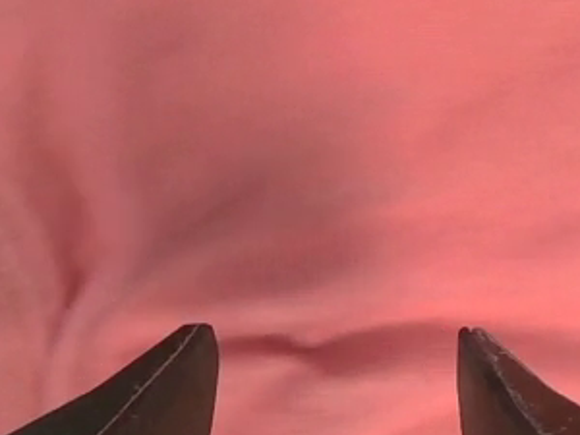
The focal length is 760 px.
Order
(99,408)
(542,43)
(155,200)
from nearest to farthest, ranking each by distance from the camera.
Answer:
1. (99,408)
2. (542,43)
3. (155,200)

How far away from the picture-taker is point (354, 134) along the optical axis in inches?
6.78

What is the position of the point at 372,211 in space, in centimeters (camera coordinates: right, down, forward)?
(2.0, -0.1, 18.2)

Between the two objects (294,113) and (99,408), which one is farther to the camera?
(294,113)

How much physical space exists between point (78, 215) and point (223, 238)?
0.03 meters

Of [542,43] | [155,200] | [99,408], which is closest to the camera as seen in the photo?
[99,408]

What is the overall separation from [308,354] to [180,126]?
7.0cm

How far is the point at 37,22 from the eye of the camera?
16.3 centimetres

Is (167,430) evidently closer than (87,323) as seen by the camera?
Yes

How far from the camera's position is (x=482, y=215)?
0.595 feet

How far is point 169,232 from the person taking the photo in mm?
185

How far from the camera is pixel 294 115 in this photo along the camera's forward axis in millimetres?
171

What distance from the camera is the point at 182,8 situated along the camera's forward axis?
0.16 m

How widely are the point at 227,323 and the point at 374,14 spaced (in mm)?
87

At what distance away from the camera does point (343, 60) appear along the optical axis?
16.5 cm

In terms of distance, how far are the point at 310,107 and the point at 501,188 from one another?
0.05m

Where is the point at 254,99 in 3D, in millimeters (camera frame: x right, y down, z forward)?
(-8, -26, 169)

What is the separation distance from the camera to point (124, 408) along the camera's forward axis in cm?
10.1

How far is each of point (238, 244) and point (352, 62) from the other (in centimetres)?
5.3

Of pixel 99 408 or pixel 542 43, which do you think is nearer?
pixel 99 408

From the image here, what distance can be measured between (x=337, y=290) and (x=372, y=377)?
30 mm

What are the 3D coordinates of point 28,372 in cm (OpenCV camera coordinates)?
(-6.8, 4.0, 20.6)

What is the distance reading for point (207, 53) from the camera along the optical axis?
16.5cm
